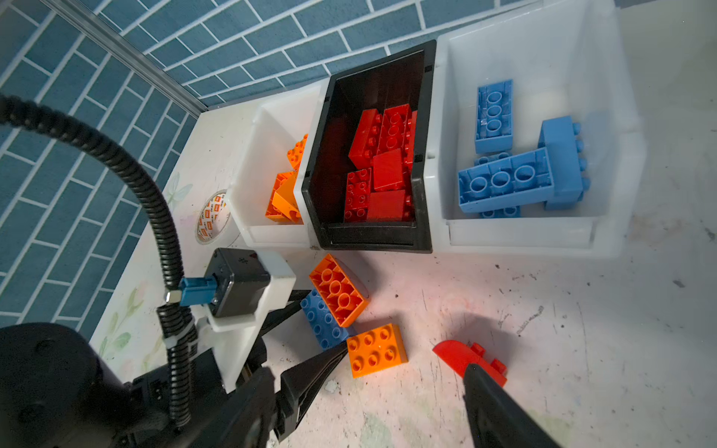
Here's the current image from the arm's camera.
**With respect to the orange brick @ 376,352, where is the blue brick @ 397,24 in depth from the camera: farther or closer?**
farther

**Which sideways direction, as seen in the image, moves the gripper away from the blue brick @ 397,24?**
left

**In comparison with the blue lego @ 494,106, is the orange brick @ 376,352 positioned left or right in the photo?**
left

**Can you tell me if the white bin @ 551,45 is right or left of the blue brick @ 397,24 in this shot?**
right

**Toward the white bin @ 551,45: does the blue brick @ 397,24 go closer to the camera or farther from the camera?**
closer

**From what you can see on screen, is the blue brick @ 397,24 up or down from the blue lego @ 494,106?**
up

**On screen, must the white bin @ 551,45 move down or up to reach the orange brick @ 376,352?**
down

